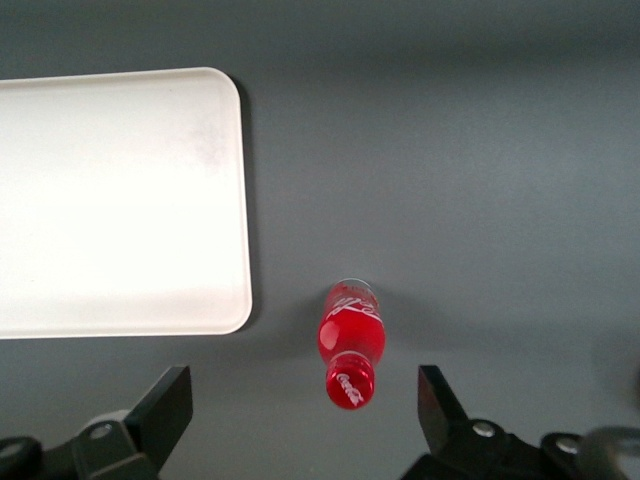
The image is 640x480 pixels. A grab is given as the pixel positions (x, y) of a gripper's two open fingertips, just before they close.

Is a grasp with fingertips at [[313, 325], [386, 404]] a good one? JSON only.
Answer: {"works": true}

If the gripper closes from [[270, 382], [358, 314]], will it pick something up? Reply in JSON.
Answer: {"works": false, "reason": "slips"}

